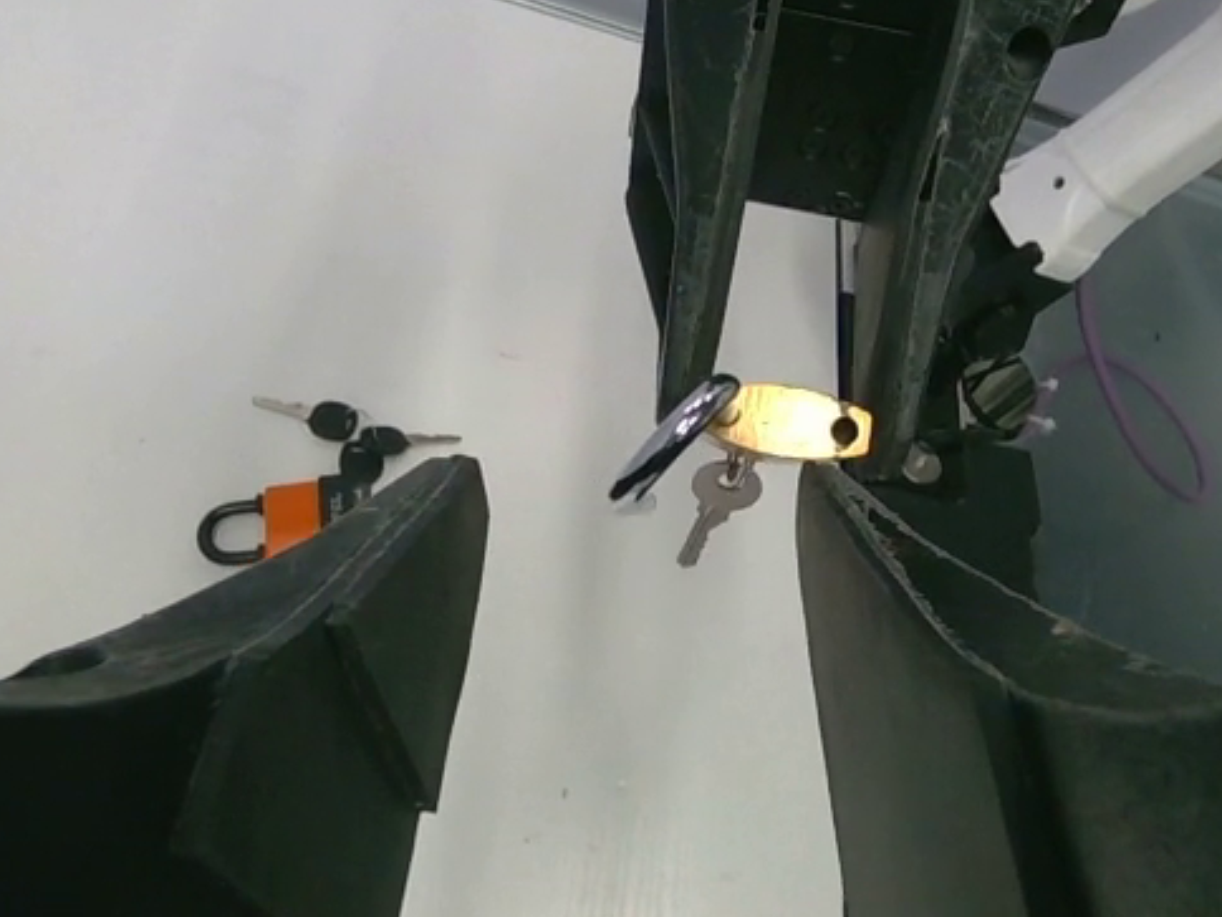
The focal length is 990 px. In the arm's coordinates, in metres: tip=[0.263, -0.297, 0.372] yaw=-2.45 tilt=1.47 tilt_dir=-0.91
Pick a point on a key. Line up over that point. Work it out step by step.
Key: at (334, 420)
Going straight down, the gripper lands at: (419, 821)
Error right in the picture ≈ -0.073 m
Error up in the picture ≈ 0.189 m
Picture right, in the arm's axes = (cos(yaw), sin(yaw)) = (cos(-2.45), sin(-2.45)) = (-0.770, -0.638)
Picture up, in the arm's axes = (-sin(yaw), cos(yaw)) = (0.638, -0.770)
Move = error right × picture right + error up × picture up = -0.073 × (-0.770, -0.638) + 0.189 × (0.638, -0.770) = (0.177, -0.099) m
Goal = tip + move = (0.263, -0.297) + (0.177, -0.099) = (0.440, -0.396) m
Length of the move = √(0.177² + (-0.099)²) = 0.203 m
Lined up already (within 0.02 m)? 0.203 ≥ 0.02, so no
